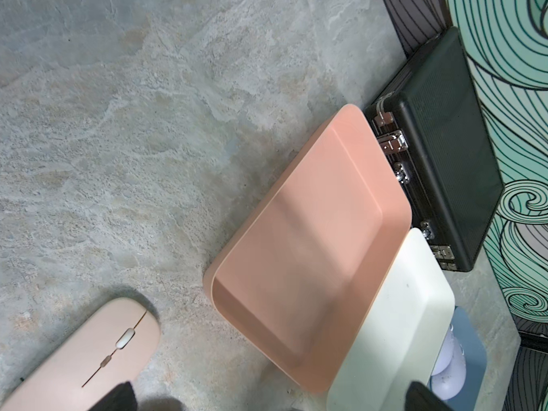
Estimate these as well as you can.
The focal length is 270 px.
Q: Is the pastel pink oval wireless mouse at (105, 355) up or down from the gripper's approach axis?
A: down
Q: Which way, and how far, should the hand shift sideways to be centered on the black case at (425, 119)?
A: 20.7cm to the right
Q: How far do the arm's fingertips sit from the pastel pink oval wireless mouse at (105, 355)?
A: 16.6cm
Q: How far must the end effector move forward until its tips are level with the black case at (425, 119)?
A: 32.3cm
